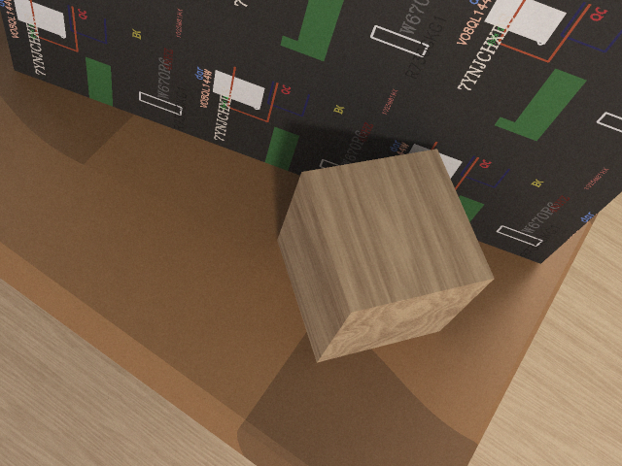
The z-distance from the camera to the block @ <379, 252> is 19 cm.
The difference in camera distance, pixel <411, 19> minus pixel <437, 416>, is -4 cm.
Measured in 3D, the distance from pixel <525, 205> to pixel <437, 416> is 7 cm.
